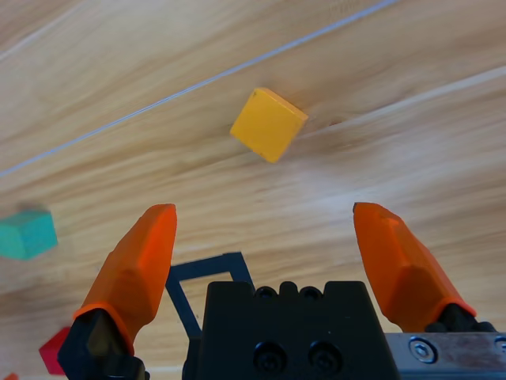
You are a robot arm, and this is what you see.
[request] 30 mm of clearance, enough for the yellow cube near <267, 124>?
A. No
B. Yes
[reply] A
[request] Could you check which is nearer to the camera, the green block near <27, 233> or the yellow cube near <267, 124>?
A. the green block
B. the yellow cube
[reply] B
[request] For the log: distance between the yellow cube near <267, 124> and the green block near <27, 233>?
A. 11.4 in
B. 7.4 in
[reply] A
